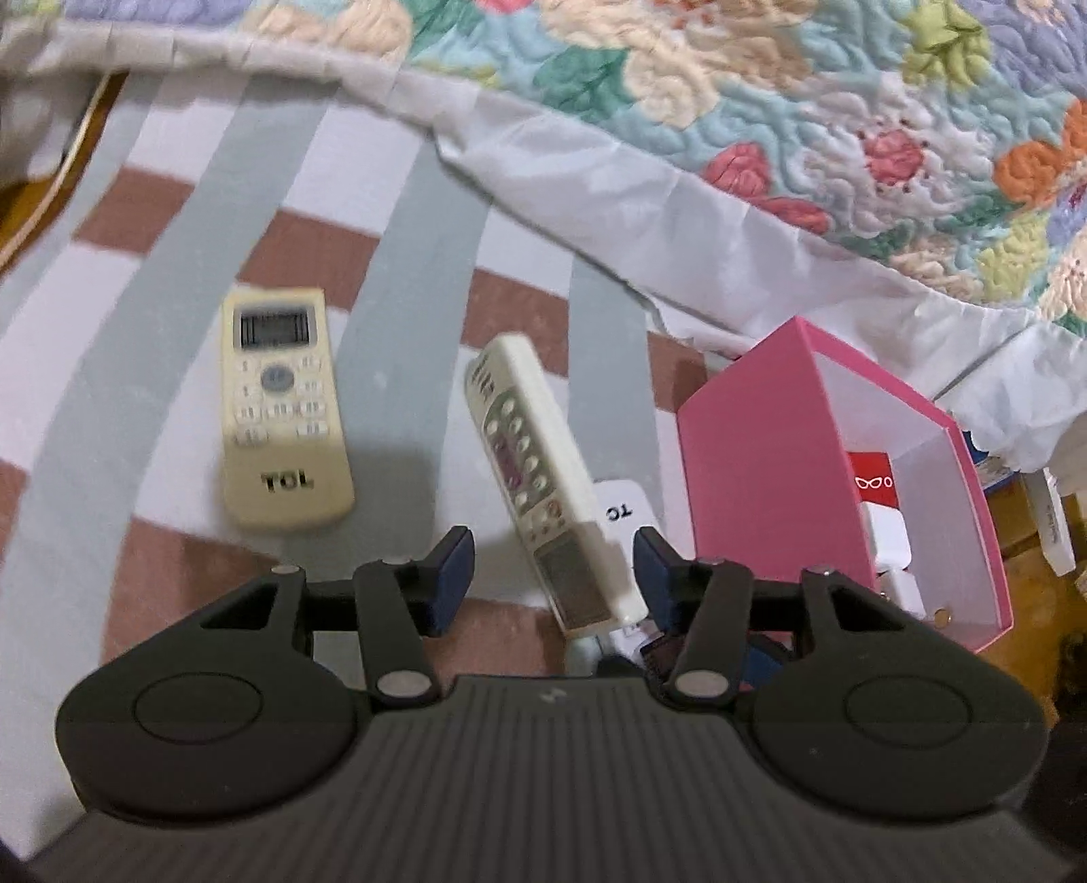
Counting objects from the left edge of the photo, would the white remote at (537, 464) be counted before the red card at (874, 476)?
yes
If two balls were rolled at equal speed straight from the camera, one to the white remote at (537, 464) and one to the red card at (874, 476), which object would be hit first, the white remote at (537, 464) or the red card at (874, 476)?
the white remote
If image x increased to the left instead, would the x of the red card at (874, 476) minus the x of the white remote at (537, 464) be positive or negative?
negative
